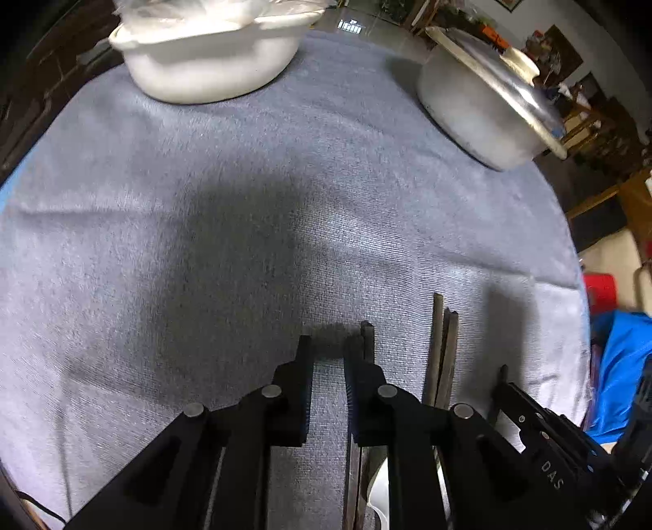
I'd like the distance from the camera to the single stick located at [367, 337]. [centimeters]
13.4 centimeters
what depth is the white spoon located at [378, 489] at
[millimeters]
106 millimeters
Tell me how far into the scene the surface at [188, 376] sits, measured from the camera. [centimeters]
10.5 centimeters
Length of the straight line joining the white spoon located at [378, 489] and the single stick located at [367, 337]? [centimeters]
9.6 centimeters
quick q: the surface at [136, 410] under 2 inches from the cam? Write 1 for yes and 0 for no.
0
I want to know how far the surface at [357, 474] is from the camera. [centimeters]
11.2 centimeters
